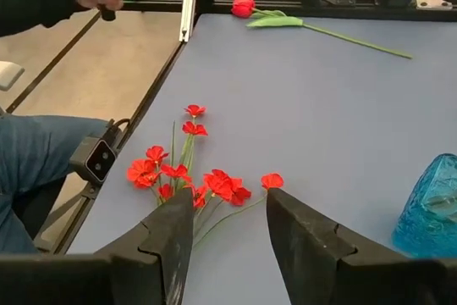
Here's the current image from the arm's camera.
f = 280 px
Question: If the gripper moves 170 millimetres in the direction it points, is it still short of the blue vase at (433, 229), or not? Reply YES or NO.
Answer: NO.

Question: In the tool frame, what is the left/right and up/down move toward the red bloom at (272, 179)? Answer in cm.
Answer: Right: 6.5 centimetres, down: 8.1 centimetres.

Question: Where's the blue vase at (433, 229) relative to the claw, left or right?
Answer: Right.

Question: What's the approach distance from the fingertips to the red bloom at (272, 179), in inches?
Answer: 7.3 inches.

